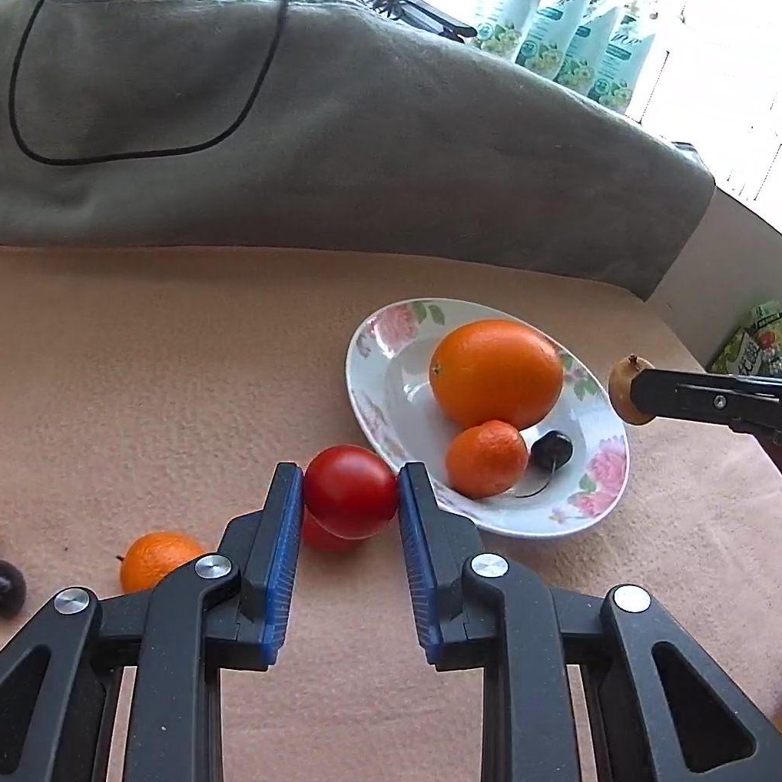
### If a robot correctly reported which side of the red tomato at pixel (x=352, y=490) the small mandarin at pixel (x=485, y=457) is on, what did it report, left or right?
Right

### If your gaze crosses the photo side to side and lands on the red tomato at pixel (x=352, y=490) earlier than the small mandarin at pixel (x=485, y=457), which edge is it heading toward, left or right?
Right

### Which would a tape measure from the camera show a smaller reading for, the red tomato at pixel (x=352, y=490) or the small mandarin at pixel (x=485, y=457)?
The red tomato

